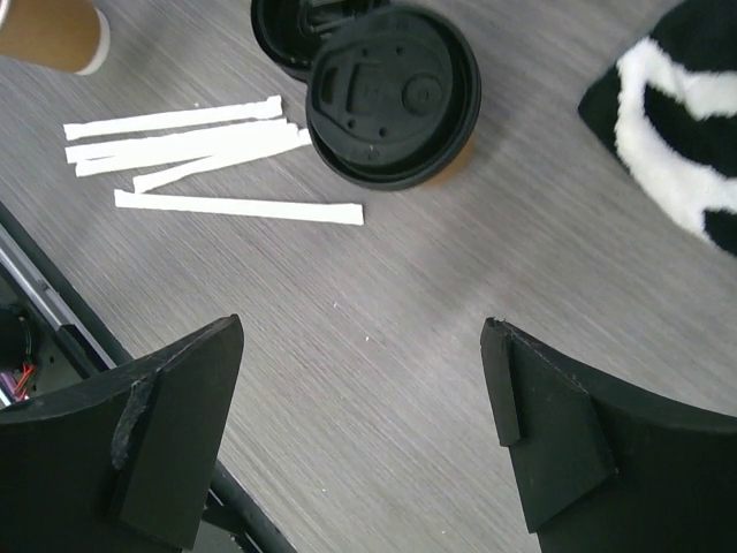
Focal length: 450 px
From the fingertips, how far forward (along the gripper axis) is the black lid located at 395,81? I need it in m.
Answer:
0.119m
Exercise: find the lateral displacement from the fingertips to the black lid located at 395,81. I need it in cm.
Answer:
right by 1.4cm
